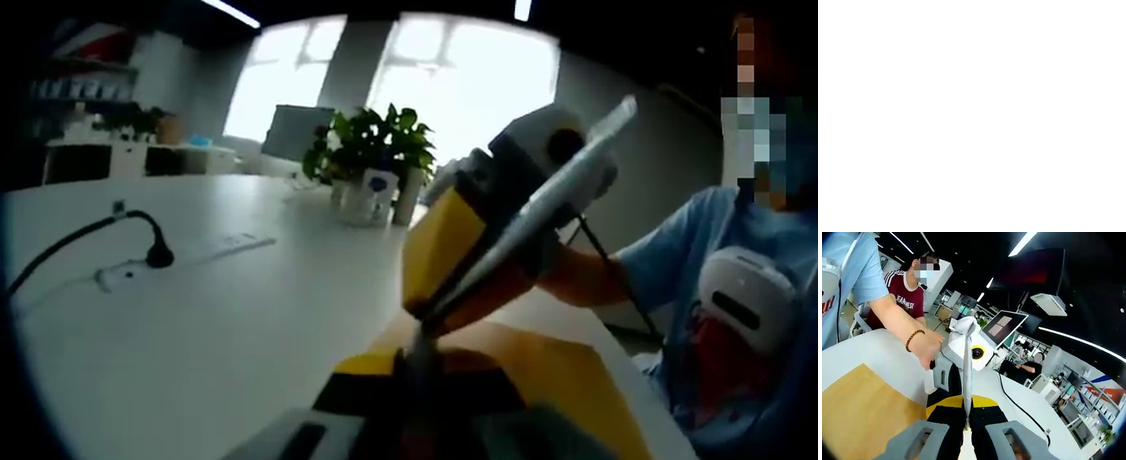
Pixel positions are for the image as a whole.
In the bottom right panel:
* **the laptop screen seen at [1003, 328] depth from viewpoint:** 23.2 inches.
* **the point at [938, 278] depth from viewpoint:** 143.2 inches.
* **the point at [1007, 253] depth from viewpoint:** 77.6 inches.
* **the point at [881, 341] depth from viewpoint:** 9.9 inches.
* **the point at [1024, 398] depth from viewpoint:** 20.1 inches.
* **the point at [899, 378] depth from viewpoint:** 7.7 inches.
